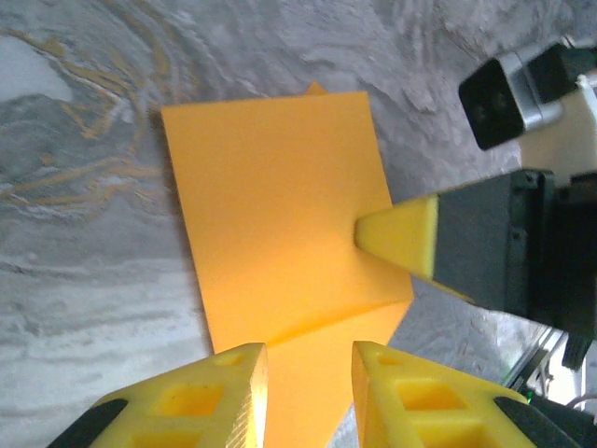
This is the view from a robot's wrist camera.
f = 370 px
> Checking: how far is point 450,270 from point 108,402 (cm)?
12.9 centimetres.
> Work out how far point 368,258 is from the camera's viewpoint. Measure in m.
0.177 metres.
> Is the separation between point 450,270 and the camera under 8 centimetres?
No.
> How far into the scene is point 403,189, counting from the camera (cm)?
22.9 centimetres.
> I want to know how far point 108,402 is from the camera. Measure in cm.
6.3 centimetres.
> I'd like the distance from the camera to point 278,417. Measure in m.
0.159 metres.
